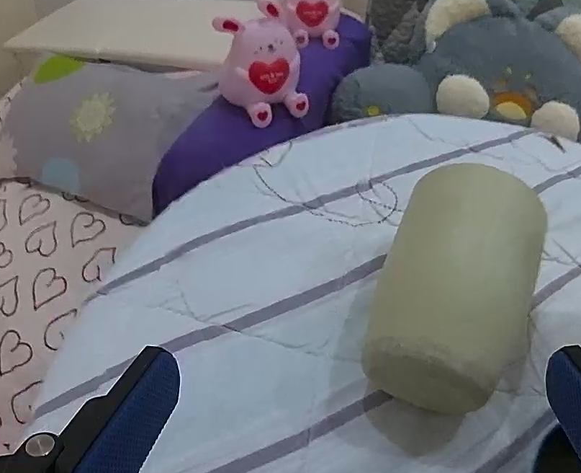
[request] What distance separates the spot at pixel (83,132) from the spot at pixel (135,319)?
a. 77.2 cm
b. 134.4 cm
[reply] a
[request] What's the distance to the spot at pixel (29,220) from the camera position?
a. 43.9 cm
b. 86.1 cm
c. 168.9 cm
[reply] b
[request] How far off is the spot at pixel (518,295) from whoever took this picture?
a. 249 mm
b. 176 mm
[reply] b
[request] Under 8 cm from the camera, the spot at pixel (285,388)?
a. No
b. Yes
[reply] a
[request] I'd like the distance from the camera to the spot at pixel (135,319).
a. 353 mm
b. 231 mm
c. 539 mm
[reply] b
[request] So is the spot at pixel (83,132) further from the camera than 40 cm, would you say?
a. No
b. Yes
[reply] b
